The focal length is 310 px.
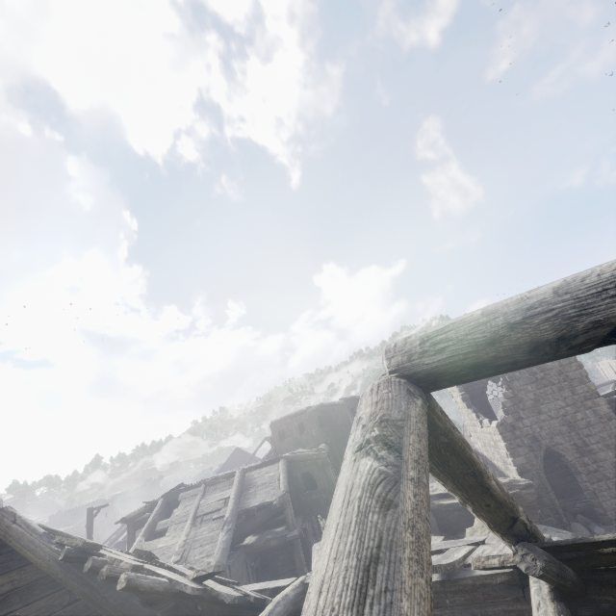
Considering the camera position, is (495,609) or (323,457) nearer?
(495,609)

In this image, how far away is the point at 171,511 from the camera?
17.4 meters

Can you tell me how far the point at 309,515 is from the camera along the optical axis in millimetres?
16281

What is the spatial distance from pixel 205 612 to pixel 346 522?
10.1 metres

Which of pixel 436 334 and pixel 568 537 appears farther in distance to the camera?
pixel 568 537

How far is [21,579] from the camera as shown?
6492 millimetres

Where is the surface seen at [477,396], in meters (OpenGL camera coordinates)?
(12.88, -6.68, -23.36)

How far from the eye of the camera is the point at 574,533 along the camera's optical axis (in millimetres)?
14375

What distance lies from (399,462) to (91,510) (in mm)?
30416

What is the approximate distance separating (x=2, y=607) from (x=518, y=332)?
10319mm

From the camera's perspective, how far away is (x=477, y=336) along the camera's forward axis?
193cm

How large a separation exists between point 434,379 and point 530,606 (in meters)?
5.40

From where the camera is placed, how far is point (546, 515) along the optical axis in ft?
52.3

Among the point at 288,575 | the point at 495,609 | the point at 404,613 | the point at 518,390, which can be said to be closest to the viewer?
the point at 404,613

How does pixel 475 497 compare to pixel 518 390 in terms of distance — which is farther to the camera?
pixel 518 390

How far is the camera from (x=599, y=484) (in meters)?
16.0

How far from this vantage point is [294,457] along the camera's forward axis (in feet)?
57.0

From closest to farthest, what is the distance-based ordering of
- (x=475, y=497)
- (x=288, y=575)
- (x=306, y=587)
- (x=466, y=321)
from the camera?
(x=466, y=321), (x=475, y=497), (x=306, y=587), (x=288, y=575)

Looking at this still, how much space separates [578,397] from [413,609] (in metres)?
22.6

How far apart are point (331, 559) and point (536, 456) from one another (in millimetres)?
21236

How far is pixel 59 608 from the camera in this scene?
671 centimetres

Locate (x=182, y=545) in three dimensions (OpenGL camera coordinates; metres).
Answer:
(-5.41, -10.22, -13.27)

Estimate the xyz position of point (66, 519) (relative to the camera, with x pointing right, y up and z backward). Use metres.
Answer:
(-51.08, -44.76, -65.25)
